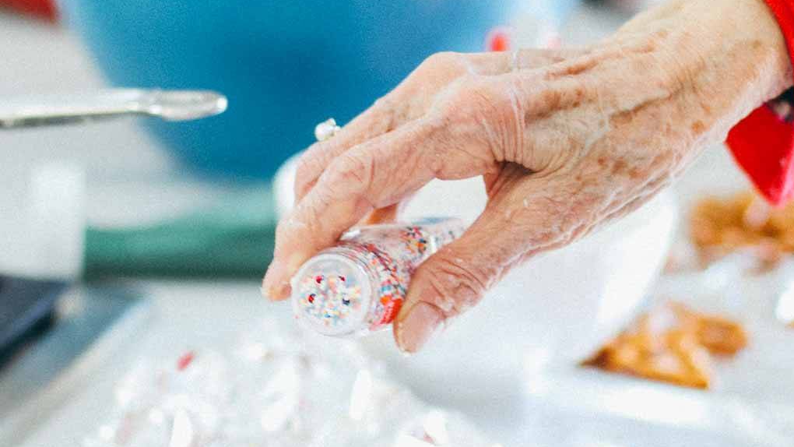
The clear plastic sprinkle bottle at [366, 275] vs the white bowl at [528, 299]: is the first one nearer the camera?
yes
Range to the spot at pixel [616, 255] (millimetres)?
Somewhere near 844 mm.
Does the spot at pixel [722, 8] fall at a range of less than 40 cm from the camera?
no
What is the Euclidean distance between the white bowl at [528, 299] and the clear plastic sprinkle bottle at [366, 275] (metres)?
Roughly 0.168 m in a straight line.
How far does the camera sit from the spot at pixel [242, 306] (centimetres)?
I'd say 96.0 cm.
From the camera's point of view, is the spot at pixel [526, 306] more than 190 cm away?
no
